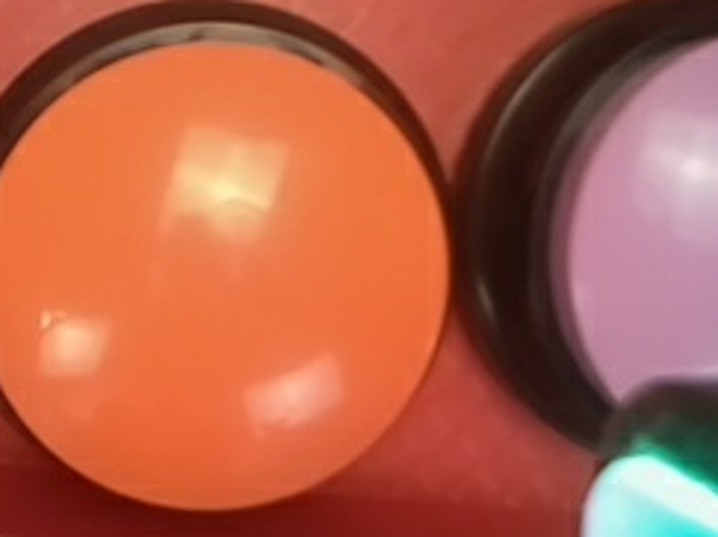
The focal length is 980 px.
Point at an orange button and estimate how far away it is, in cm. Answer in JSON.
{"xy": [211, 267], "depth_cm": 14.5}
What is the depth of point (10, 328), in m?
0.14
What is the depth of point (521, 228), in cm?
16.2
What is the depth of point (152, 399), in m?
0.15
